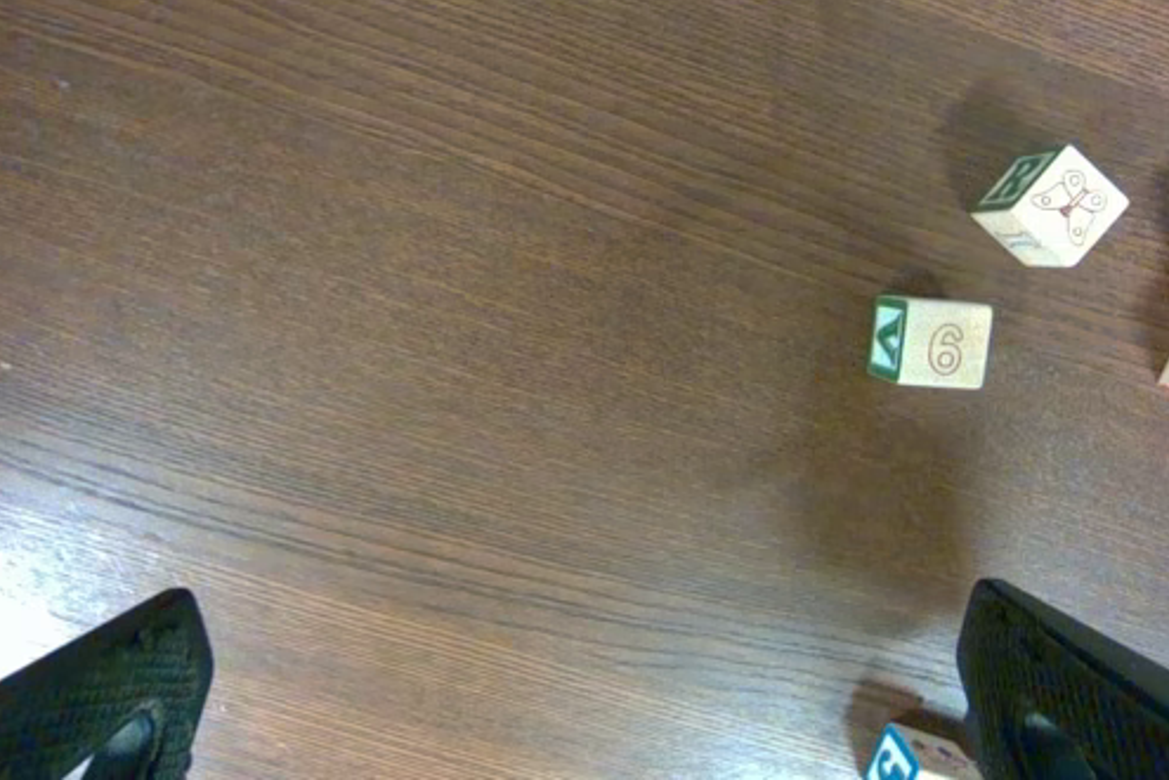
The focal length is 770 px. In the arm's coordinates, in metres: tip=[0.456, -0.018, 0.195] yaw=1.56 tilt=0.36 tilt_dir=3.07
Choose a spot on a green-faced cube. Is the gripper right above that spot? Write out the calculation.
Green-faced cube: pixel (1052, 204)
Spot straight below the gripper: (574, 393)
Gap right in the picture ≈ 0.162 m
Gap up in the picture ≈ 0.072 m
Picture right, in the arm's axes = (cos(yaw), sin(yaw)) = (cos(1.56), sin(1.56)) = (0.011, 1.000)
Picture up, in the arm's axes = (-sin(yaw), cos(yaw)) = (-1.000, 0.011)
Move = gap right · picture right + gap up · picture up = 0.162 · (0.011, 1.000) + 0.072 · (-1.000, 0.011) = (-0.070, 0.163) m
Target = tip + move = (0.456, -0.018) + (-0.070, 0.163) = (0.386, 0.145) m
Distance to move = √((-0.070)² + 0.163²) = 0.177 m
Lined up (within 0.02 m)? 0.177 ≥ 0.02, so no
